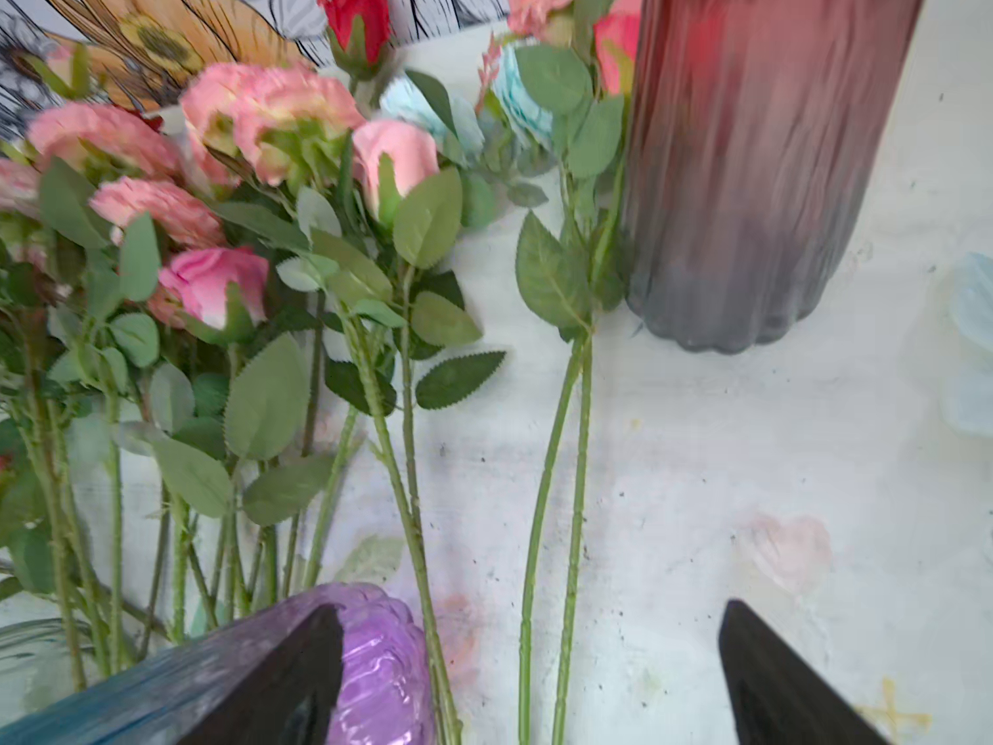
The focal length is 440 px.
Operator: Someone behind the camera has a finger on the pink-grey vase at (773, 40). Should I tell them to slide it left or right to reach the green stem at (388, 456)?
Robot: left
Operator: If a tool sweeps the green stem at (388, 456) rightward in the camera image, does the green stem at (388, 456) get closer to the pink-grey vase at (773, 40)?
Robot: yes
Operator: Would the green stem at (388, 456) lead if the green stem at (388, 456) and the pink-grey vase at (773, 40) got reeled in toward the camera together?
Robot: no
